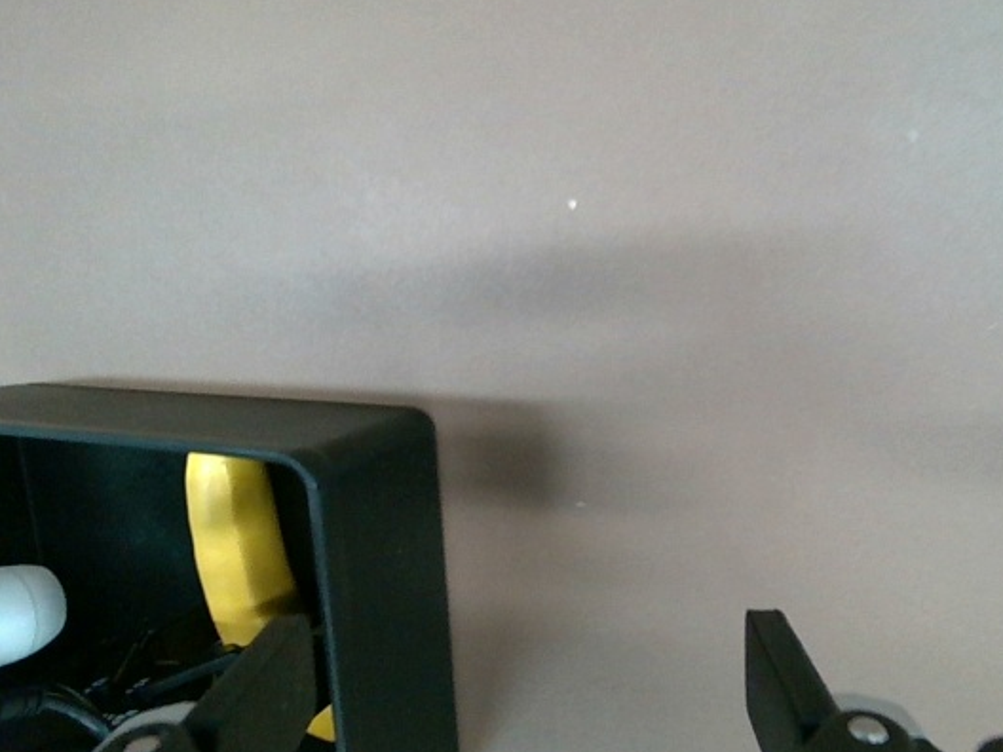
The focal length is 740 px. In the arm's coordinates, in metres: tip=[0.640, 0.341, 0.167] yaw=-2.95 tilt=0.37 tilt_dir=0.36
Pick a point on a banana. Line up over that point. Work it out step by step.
Banana: pixel (232, 536)
Spot straight below the gripper: (687, 430)
Error right in the image: about -0.223 m
Error up in the image: about -0.065 m
Image right, in the arm's axes = (cos(yaw), sin(yaw)) = (cos(-2.95), sin(-2.95)) = (-0.982, -0.190)
Image up, in the arm's axes = (-sin(yaw), cos(yaw)) = (0.190, -0.982)
Move = error right * image right + error up * image up = -0.223 * (-0.982, -0.190) + (-0.065) * (0.190, -0.982) = (0.207, 0.106) m
New position = tip + move = (0.640, 0.341) + (0.207, 0.106) = (0.847, 0.447) m
Distance to move = sqrt(0.207^2 + 0.106^2) = 0.233 m
Lined up before the move (within 0.02 m)? 0.233 >= 0.02, so no
